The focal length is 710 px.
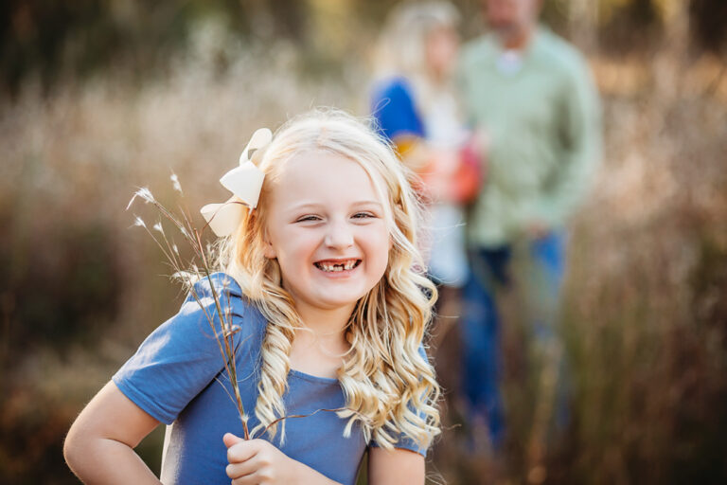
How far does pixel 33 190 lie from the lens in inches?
152

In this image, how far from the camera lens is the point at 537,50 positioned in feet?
11.1

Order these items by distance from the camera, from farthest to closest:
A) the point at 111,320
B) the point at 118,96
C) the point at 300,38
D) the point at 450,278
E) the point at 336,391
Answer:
the point at 300,38 > the point at 118,96 > the point at 111,320 > the point at 450,278 > the point at 336,391

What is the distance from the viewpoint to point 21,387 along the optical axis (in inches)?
123

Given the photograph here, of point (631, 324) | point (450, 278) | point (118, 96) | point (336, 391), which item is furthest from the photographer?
point (118, 96)

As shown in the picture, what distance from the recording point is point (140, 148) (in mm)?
4082

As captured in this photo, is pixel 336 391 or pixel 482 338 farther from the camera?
pixel 482 338

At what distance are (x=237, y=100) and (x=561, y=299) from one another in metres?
2.48

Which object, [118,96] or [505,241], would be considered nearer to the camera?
[505,241]

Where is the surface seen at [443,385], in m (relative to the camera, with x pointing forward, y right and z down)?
(3.32, 0.37, 0.67)

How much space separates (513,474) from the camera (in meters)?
2.64

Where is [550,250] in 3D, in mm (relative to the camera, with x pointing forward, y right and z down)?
(3281, 865, 37)

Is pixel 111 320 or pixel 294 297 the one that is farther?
pixel 111 320

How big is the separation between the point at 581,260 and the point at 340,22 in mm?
8176

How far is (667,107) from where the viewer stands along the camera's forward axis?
3.12 m

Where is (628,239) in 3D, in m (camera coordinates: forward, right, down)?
(3.29, 1.23, -0.02)

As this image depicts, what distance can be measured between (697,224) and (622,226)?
0.34 metres

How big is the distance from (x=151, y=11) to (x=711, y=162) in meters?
6.78

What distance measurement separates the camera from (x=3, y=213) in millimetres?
4027

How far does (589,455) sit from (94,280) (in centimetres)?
283

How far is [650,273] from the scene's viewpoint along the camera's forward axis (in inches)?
113

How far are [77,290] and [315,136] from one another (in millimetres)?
3128

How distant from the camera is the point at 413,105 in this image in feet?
10.0
